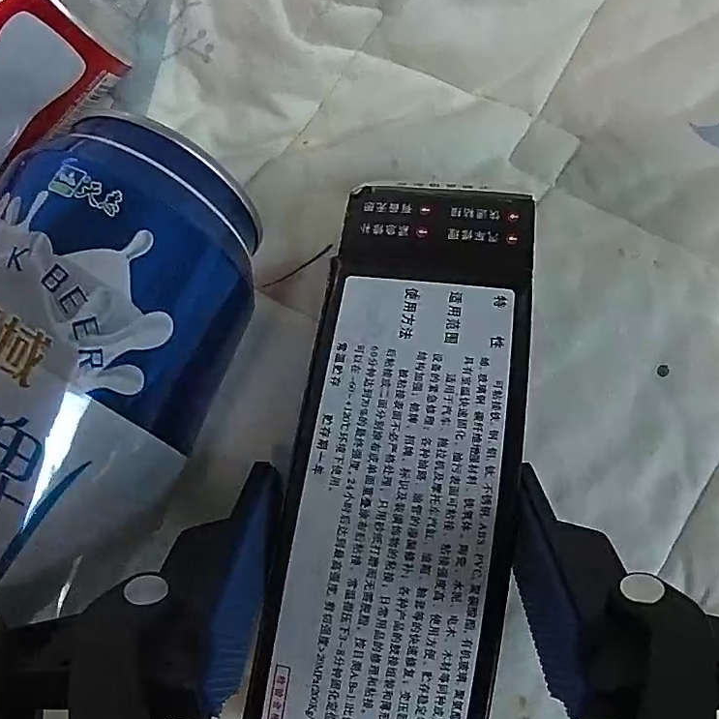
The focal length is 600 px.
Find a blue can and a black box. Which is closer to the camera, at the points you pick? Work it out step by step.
Blue can: at (42, 377), depth ≈ 8.1 cm
Black box: at (404, 474), depth ≈ 10.8 cm
Comparison: 8.1 < 10.8
Closer to the camera: blue can
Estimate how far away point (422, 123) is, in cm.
15.7
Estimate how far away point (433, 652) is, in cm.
9.3
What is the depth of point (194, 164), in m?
0.103
